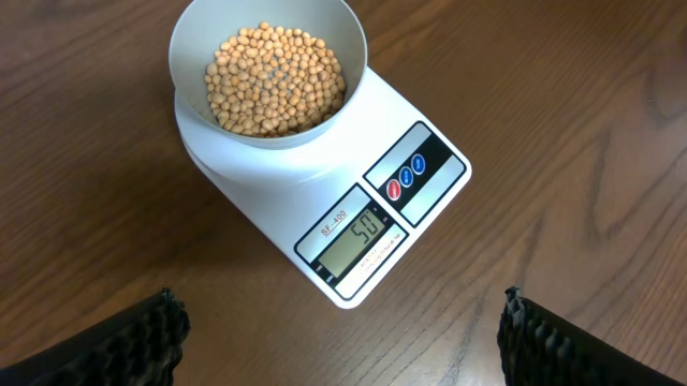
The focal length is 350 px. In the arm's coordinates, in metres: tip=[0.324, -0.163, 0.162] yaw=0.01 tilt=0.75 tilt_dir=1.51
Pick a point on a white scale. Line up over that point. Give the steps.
White scale: at (345, 194)
Where the gripper would land: (329, 305)
Offset right in the picture ≈ 0.009 m
Offset up in the picture ≈ 0.079 m
Picture right, in the arm's axes = (cos(yaw), sin(yaw)) = (cos(0.01), sin(0.01)) = (1.000, 0.010)
Picture up, in the arm's axes = (-sin(yaw), cos(yaw)) = (-0.010, 1.000)
Move = offset right × picture right + offset up × picture up = 0.009 × (1.000, 0.010) + 0.079 × (-0.010, 1.000) = (0.008, 0.079) m
Target = tip + move = (0.324, -0.163) + (0.008, 0.079) = (0.332, -0.084) m
Length of the move = √(0.008² + 0.079²) = 0.079 m
Lined up already (within 0.02 m)? 0.079 ≥ 0.02, so no
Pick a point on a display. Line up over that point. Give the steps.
Display: at (363, 231)
Where the gripper would land: (329, 305)
Offset right in the picture ≈ 0.023 m
Offset up in the picture ≈ 0.053 m
Picture right, in the arm's axes = (cos(yaw), sin(yaw)) = (cos(0.01), sin(0.01)) = (1.000, 0.010)
Picture up, in the arm's axes = (-sin(yaw), cos(yaw)) = (-0.010, 1.000)
Move = offset right × picture right + offset up × picture up = 0.023 × (1.000, 0.010) + 0.053 × (-0.010, 1.000) = (0.022, 0.053) m
Target = tip + move = (0.324, -0.163) + (0.022, 0.053) = (0.346, -0.110) m
Length of the move = √(0.022² + 0.053²) = 0.057 m
Lined up already (within 0.02 m)? 0.057 ≥ 0.02, so no
